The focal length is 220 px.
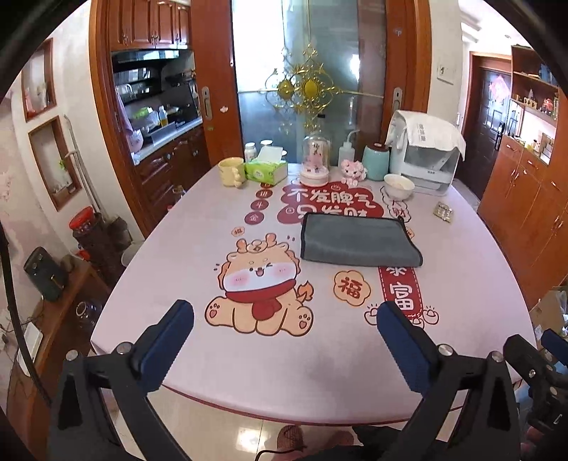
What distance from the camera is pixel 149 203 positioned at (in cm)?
137.0

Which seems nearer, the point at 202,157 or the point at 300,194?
the point at 300,194

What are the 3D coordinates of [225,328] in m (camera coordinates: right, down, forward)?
(-0.107, 0.166, 0.376)

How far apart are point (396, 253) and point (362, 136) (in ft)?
1.894

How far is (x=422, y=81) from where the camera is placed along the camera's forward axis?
546 mm

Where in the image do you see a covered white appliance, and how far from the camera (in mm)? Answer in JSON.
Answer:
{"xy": [426, 153], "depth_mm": 610}

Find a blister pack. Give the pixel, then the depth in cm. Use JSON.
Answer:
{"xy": [443, 212], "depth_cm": 61.9}

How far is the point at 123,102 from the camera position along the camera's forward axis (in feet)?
4.276

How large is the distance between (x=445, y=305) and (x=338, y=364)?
284 mm

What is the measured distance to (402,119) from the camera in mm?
591

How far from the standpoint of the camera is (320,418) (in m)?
0.251

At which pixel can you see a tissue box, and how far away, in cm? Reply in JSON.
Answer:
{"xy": [267, 169], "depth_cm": 73.0}

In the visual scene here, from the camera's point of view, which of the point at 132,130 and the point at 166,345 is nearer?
the point at 166,345

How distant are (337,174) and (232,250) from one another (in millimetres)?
539

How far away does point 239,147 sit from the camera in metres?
0.906

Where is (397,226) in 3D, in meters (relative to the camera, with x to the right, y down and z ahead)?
(0.327, -0.039, 0.562)

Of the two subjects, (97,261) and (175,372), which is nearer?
(175,372)

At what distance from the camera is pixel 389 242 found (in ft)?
1.669

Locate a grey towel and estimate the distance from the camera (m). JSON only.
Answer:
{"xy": [359, 240], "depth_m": 0.518}

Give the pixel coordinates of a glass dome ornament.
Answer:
(315, 160)

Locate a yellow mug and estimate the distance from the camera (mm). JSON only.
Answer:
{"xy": [231, 171], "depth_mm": 712}

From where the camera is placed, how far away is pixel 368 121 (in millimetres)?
757

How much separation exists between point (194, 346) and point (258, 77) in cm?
93.9
